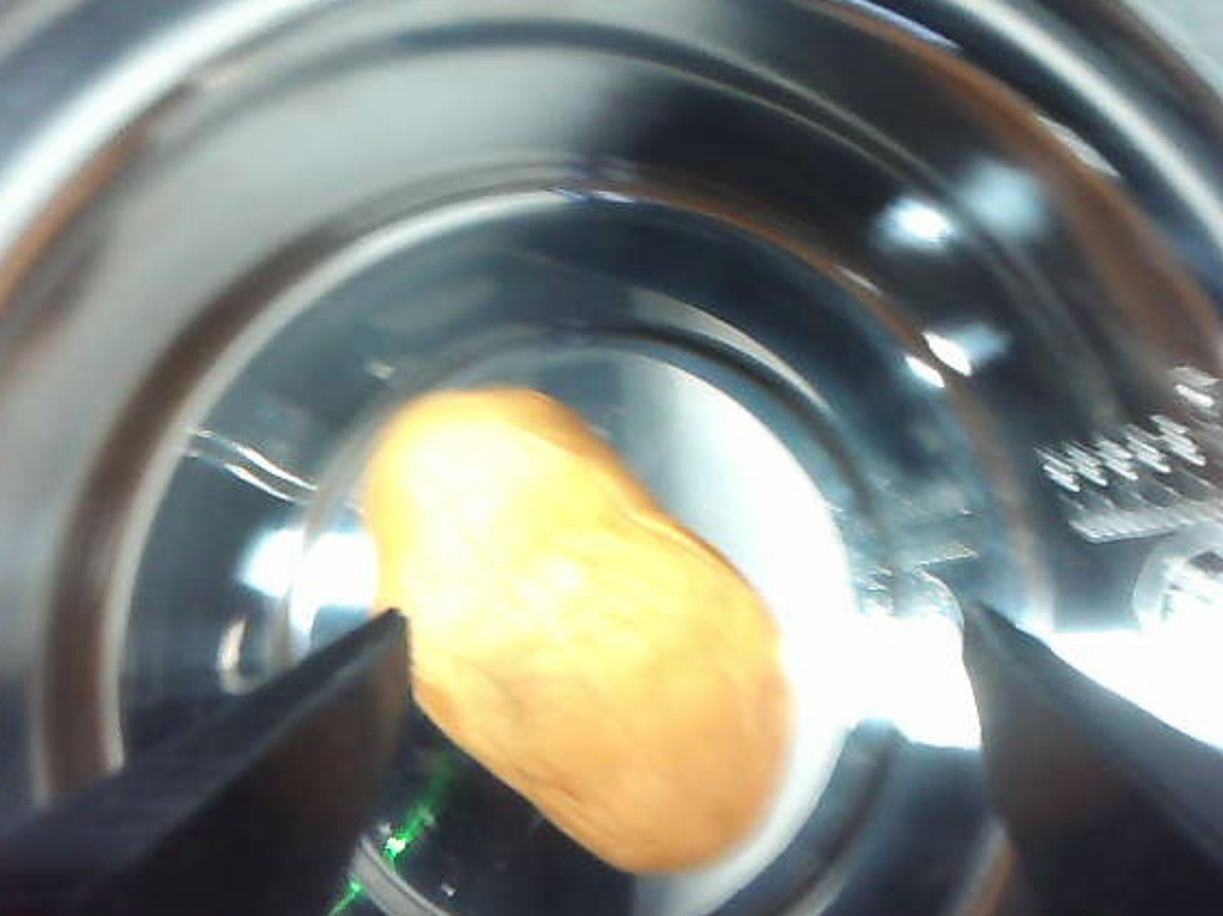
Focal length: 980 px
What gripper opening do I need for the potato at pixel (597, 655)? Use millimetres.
46
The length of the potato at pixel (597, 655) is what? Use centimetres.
8.6
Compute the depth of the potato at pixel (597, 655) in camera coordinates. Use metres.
0.146
